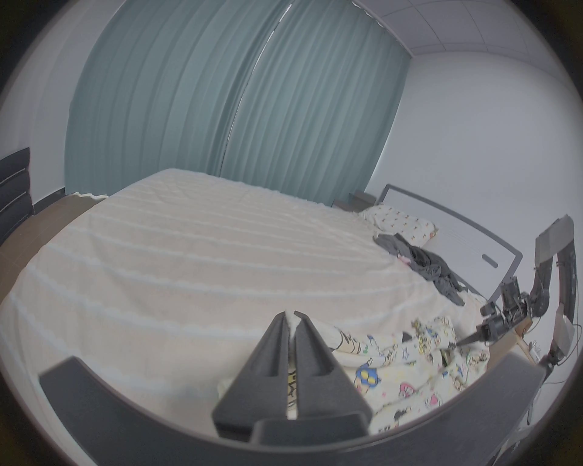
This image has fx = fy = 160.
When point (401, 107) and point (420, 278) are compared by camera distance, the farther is point (401, 107).
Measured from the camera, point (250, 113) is 106.3 cm away.
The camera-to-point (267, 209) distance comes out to 70.8 cm.
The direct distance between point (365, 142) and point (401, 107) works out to 76.0 cm.
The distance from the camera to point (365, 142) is 157.7 cm.
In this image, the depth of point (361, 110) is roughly 133.6 cm.
